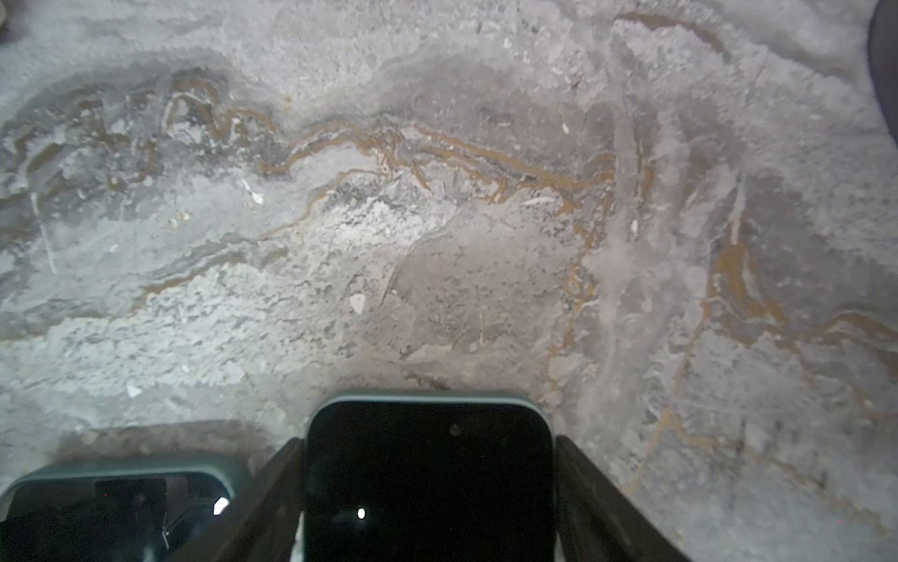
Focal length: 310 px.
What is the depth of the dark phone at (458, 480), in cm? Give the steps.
Physical span ≈ 6.9 cm
Edges: (304, 481), (552, 480)
Span in pixels = √((552 - 304)² + (481 - 480)²) = 248 px
Distance = focal length · physical span / span in pixels = 310 · 6.9 / 248 = 8.6 cm
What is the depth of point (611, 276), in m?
0.101
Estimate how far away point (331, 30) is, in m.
0.107
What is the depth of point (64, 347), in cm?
10.2
